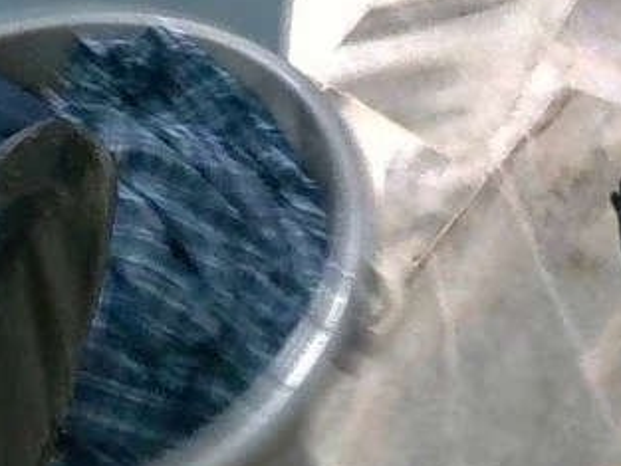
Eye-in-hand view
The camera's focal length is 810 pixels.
The vector from the point at (22, 50) to the blue checked cloth at pixel (181, 238) has a length of 20 centimeters.
The camera sees the blue checked cloth at pixel (181, 238) at a depth of 40 centimeters.
The camera sees the point at (399, 342) at a depth of 103 centimeters.
Seen from the camera, of the point at (397, 145) and the point at (22, 50) the further one is the point at (397, 145).
The point at (397, 145) and the point at (241, 280) are 83 centimeters apart.
